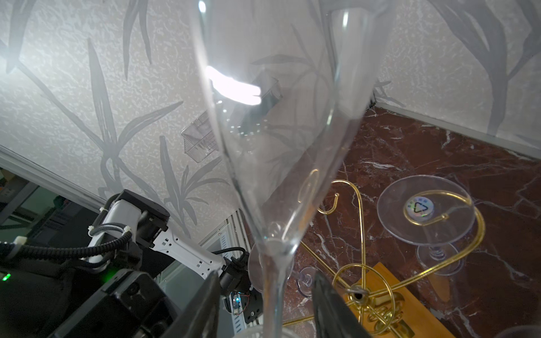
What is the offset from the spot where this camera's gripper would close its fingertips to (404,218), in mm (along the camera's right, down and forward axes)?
(139, -6, 92)

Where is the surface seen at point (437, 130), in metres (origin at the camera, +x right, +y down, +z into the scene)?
(0.519, -0.111, 0.566)

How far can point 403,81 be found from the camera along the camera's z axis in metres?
0.63

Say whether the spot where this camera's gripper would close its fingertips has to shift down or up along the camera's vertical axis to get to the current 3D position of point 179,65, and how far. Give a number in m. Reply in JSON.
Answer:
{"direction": "up", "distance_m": 0.343}

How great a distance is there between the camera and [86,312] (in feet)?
0.40

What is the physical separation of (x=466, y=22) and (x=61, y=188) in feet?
3.73

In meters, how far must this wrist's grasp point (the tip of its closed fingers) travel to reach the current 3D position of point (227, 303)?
0.66

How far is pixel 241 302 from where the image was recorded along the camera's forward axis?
60.3cm

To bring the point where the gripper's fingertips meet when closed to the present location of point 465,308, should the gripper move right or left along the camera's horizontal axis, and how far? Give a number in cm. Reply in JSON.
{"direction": "right", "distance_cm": 37.6}

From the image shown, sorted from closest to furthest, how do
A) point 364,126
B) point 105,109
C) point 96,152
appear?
point 105,109 → point 96,152 → point 364,126

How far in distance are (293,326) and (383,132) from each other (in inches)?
25.15

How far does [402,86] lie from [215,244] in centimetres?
92.3

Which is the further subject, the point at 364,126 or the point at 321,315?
the point at 364,126

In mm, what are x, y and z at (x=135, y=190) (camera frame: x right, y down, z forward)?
(-474, 70, 707)

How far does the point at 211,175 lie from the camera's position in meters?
0.78

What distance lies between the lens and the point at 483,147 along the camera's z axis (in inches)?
18.75

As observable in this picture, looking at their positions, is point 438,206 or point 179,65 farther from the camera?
point 179,65

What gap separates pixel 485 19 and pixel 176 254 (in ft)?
2.69

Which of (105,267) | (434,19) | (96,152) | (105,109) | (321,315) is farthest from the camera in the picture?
(96,152)

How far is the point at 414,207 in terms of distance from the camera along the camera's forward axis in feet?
0.61

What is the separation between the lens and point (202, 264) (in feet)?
1.68

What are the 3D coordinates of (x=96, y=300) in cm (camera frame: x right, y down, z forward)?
(-11.1, 8.1, 12.6)

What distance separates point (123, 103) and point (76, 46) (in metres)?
0.15

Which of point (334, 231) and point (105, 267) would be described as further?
point (334, 231)

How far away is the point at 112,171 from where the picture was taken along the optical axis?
2.132ft

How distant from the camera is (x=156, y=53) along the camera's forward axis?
0.54 m

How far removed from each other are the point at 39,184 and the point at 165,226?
0.45m
